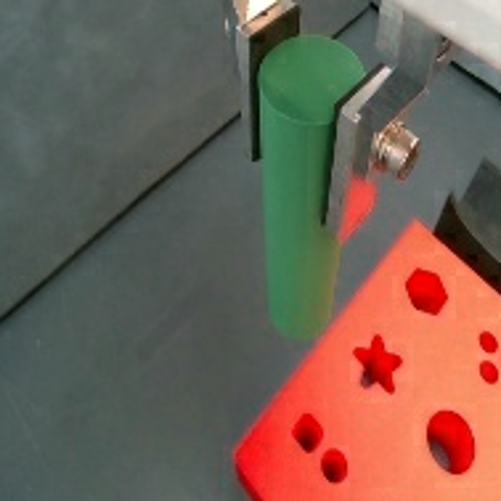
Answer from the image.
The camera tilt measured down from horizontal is 55 degrees.
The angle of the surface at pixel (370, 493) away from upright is 90 degrees.
